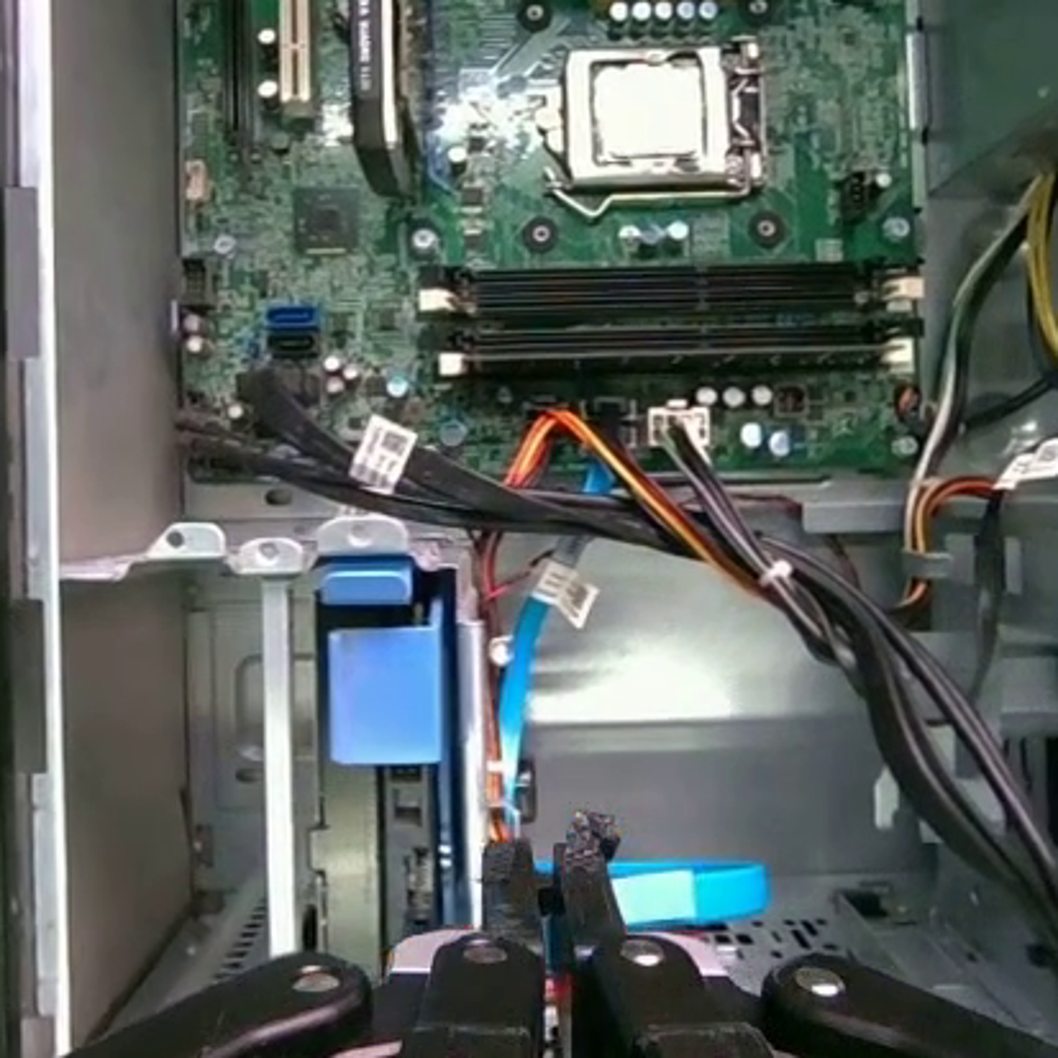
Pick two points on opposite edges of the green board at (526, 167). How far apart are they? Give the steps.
Physical span ~ 24.1 cm
Edges: (185, 167), (910, 167)
Span in the image = 910 - 185 = 725 px
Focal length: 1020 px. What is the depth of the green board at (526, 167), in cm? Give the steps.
Depth = focal length * physical span / span in the image = 1020 * 24.1 / 725 = 33.9 cm
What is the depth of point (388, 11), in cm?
26.8
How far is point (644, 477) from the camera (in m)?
0.284
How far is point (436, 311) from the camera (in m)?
0.321
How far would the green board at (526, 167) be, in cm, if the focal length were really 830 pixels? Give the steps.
Depth = focal length * physical span / span in the image = 830 * 24.1 / 725 = 27.6 cm
